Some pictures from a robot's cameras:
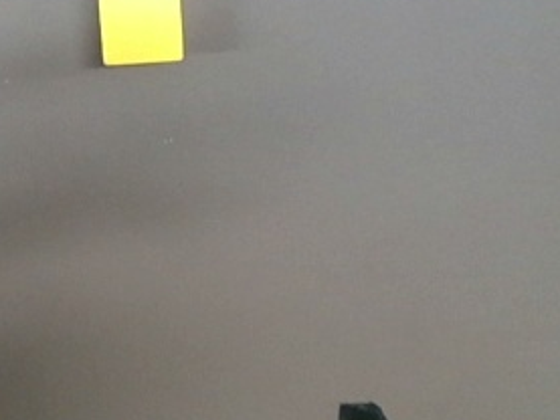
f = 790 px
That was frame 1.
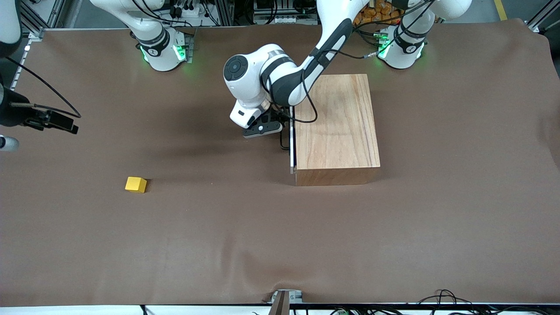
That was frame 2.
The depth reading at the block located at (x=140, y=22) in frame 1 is 48.5 cm.
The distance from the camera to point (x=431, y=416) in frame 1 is 63.7 cm.
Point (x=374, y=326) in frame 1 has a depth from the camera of 60.7 cm.
